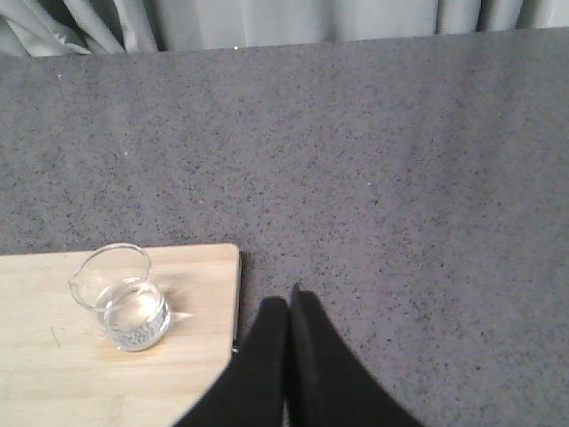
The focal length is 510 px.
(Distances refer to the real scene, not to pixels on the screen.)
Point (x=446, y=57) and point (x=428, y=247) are 281 mm apart.
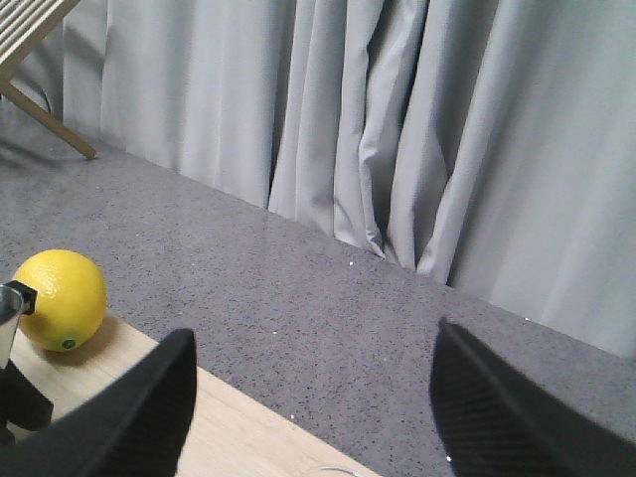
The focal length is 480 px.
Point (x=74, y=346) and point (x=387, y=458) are 241 mm apart.
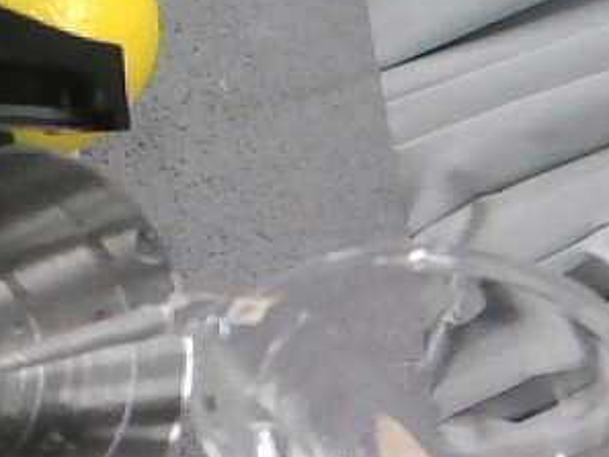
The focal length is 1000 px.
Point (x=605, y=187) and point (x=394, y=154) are 154 mm apart.
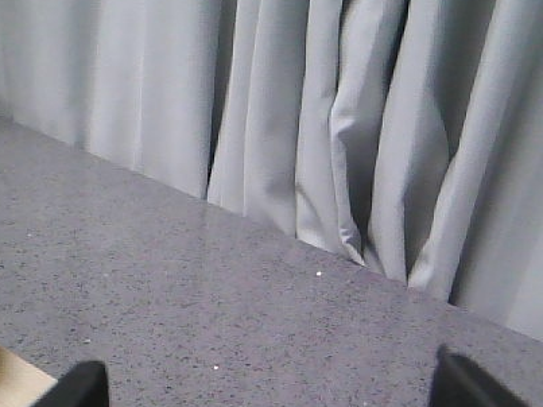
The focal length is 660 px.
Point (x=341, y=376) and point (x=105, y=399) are 387 mm apart.
